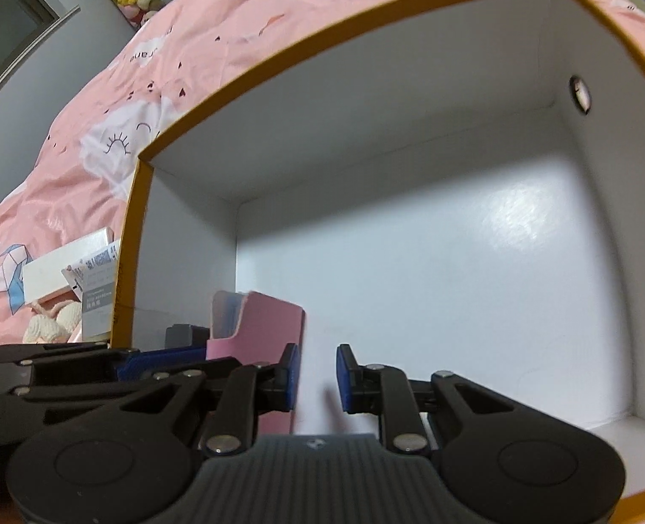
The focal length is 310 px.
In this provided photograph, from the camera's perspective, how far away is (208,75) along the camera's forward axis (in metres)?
0.349

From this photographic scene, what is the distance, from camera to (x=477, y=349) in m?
0.164

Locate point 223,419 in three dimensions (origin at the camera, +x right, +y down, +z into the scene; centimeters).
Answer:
(-2.3, 3.6, 6.4)

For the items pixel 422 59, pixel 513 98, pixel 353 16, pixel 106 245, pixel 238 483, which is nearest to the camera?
pixel 238 483

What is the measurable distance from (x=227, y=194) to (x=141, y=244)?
9.9 cm

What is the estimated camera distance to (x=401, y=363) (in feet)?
0.608

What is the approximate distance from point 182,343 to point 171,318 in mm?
31

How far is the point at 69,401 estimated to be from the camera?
3.10 inches

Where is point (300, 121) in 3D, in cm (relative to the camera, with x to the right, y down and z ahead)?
(-1.5, -9.3, 19.7)

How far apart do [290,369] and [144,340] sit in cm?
13.3

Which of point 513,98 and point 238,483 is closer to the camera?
point 238,483

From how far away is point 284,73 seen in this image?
156 mm

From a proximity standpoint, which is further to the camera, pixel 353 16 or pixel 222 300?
pixel 222 300

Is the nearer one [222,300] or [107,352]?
[107,352]

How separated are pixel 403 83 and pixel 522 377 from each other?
0.185 m

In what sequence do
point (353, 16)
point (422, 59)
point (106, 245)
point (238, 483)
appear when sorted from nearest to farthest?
1. point (238, 483)
2. point (353, 16)
3. point (422, 59)
4. point (106, 245)

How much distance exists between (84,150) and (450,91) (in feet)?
1.667

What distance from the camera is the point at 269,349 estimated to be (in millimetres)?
188

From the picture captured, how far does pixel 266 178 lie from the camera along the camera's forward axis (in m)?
0.258

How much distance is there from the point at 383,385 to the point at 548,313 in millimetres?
127

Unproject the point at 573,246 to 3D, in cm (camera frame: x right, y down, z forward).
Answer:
(14.9, -1.1, 14.5)

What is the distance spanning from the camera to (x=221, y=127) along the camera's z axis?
191 mm

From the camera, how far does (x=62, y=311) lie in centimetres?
28.3
